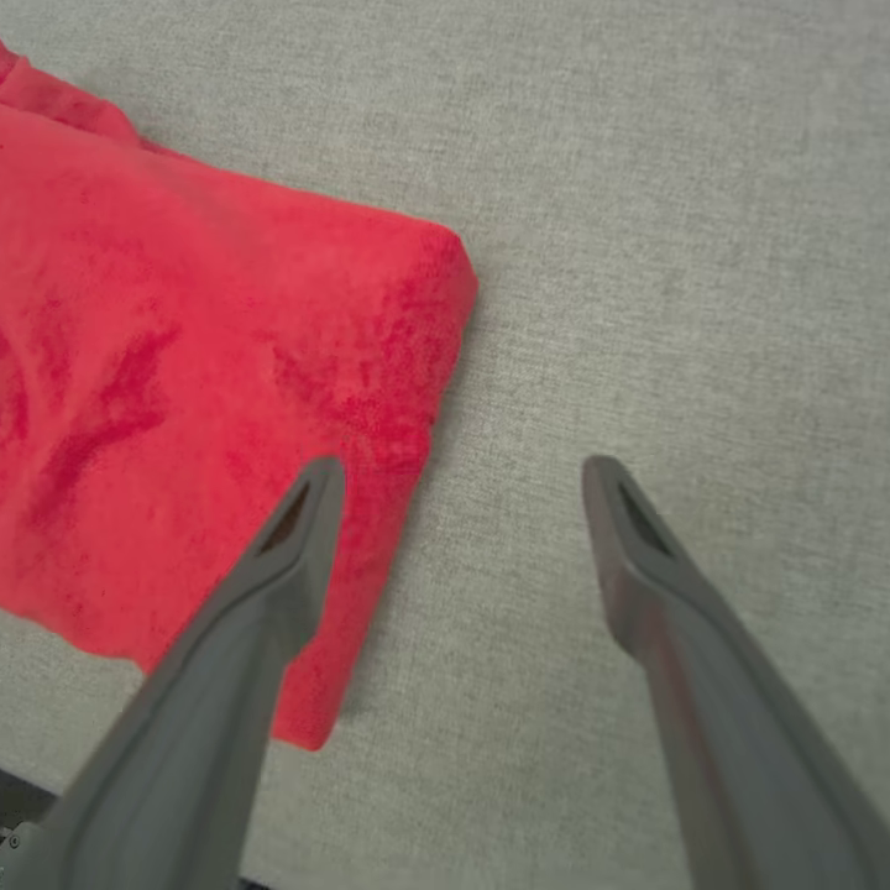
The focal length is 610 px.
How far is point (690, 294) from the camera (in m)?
0.178
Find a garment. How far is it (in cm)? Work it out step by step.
Position in the image: (126, 325)
Edge pixels: (6, 608), (198, 162)
Apparent size = √((198 - 6)² + (608 - 162)²) = 486 px
Physical size ≈ 13.4 cm
Distance = focal length × physical size / apparent size = 610 × 13.4 / 486 = 16.8 cm
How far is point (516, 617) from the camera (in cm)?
17.3
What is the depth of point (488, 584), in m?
0.175
